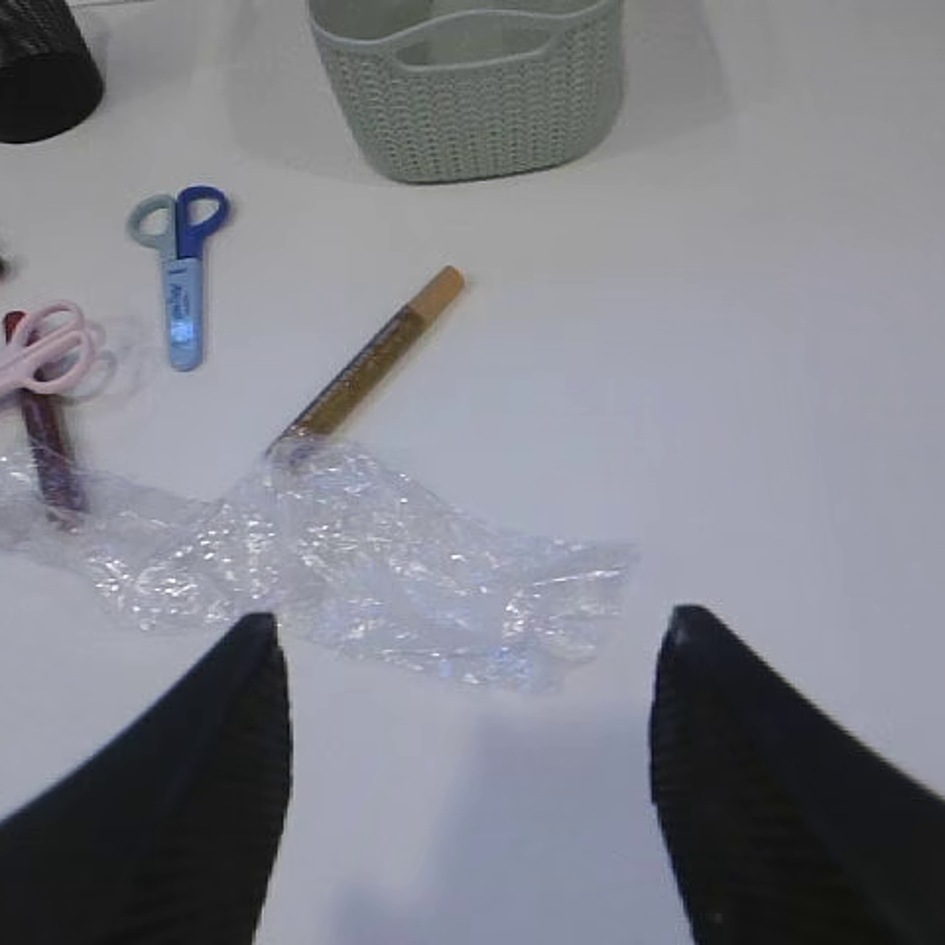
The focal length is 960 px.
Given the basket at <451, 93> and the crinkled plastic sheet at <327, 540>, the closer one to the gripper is the crinkled plastic sheet.
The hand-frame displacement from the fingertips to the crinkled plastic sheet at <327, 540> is 5.2 cm left, 12.8 cm down and 24.2 cm forward.
